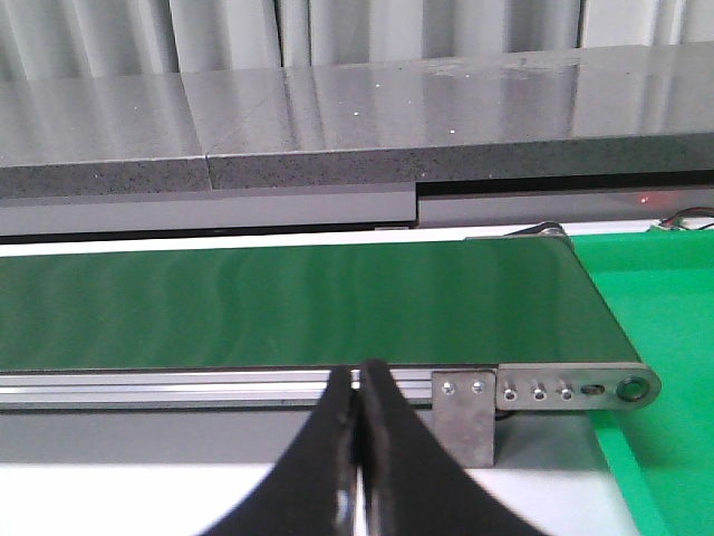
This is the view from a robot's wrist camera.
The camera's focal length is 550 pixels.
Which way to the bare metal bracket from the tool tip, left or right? Right.
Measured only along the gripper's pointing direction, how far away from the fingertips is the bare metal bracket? Approx. 15.4cm.
